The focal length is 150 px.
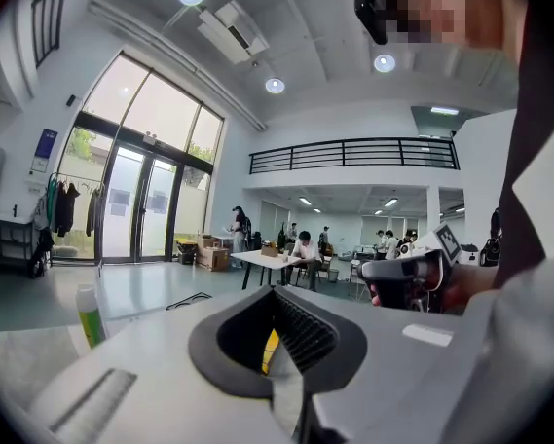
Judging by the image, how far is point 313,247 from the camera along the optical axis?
8.726 ft

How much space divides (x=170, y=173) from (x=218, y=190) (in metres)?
1.374

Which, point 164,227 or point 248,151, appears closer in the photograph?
point 164,227

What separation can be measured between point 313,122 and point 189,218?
4645 millimetres

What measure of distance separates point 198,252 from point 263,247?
2163 millimetres

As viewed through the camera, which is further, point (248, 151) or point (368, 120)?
point (248, 151)

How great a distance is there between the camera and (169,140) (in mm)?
2727

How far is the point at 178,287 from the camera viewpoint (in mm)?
2038

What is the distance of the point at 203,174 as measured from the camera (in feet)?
12.158

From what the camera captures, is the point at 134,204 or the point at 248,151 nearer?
the point at 134,204

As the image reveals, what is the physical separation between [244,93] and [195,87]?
1951 mm

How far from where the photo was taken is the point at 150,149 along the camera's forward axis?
231.1 centimetres

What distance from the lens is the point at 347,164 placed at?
3.555 m

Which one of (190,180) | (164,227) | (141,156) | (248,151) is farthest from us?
(248,151)

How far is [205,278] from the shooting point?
2.632m

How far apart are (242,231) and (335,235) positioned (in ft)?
15.647

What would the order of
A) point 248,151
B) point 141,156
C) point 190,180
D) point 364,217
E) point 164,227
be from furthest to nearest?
1. point 364,217
2. point 248,151
3. point 190,180
4. point 164,227
5. point 141,156

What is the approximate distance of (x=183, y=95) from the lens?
2.706m

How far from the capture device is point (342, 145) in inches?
140.36

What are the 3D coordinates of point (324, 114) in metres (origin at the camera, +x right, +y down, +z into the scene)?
(1.524, -3.346, 3.821)

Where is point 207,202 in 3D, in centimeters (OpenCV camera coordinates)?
(-197.4, -55.9, 391.4)

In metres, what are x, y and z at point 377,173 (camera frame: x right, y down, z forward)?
(2.440, -1.138, 3.068)

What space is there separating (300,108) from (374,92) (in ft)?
8.082
